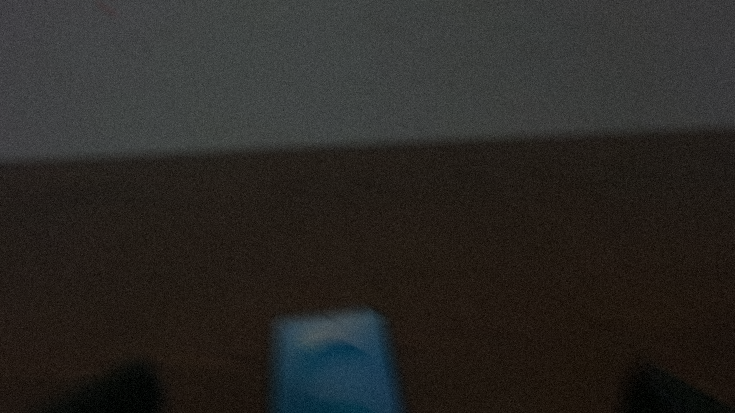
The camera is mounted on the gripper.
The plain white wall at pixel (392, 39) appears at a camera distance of 55.2 centimetres.
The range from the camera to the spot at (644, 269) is 38.3 centimetres.
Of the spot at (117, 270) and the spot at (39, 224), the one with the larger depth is the spot at (39, 224).
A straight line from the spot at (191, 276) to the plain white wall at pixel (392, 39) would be 33.8 centimetres long.
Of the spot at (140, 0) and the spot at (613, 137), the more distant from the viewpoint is the spot at (613, 137).
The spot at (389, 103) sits 58.7 centimetres from the camera.
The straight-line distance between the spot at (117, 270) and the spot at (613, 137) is 58.5 centimetres.
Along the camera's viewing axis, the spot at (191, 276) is 39.3 centimetres out.
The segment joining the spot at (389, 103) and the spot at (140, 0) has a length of 28.4 centimetres.
